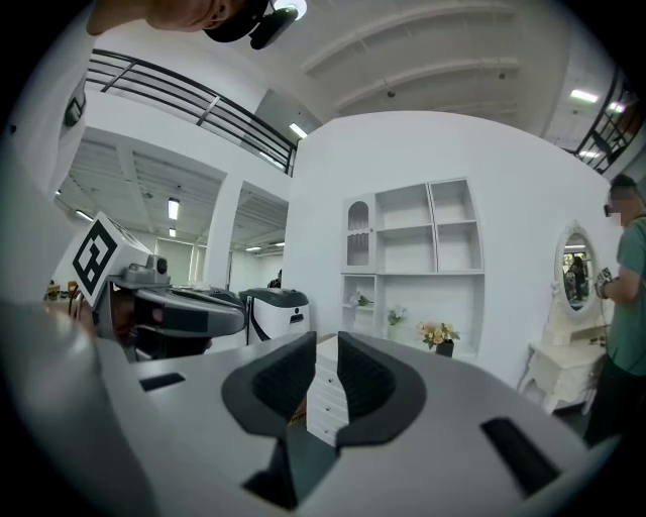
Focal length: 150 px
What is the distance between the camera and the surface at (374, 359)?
About 66 mm.
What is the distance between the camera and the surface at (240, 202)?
About 2388 mm.
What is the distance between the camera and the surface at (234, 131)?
About 1743 mm.
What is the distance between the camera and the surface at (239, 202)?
About 2403 mm.
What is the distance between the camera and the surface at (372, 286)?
About 1289 mm.
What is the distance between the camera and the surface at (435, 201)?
About 1063 mm.
